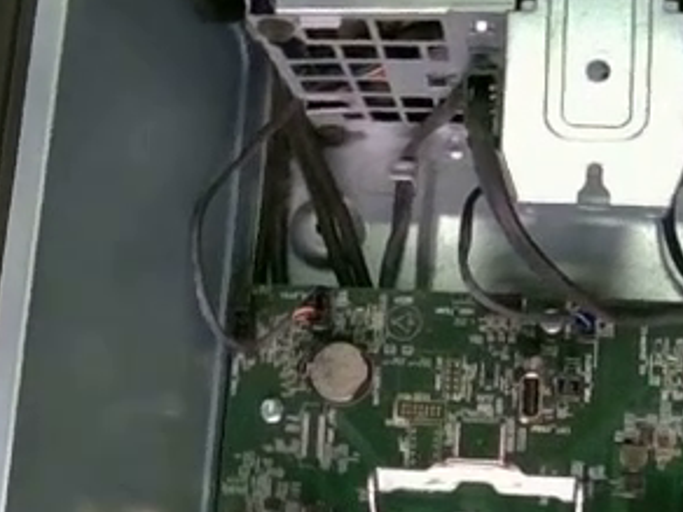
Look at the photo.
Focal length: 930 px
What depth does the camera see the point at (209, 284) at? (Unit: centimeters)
30.9 cm.

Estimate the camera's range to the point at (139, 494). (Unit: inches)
10.2 in.

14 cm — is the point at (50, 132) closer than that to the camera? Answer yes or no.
No.

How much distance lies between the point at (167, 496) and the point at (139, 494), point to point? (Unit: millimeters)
22 mm.

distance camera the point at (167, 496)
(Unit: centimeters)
28.1 cm.

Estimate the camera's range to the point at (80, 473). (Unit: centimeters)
22.5 cm.

